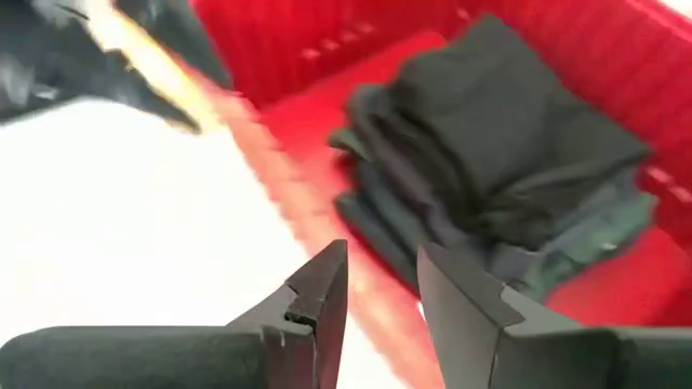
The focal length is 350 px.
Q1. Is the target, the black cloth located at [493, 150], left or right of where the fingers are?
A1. right

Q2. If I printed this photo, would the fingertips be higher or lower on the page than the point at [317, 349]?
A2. higher

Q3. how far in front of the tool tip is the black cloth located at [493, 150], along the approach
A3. about 0.234 m

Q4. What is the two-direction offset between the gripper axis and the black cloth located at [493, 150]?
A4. right 0.129 m / down 0.021 m

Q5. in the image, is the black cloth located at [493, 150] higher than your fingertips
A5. yes

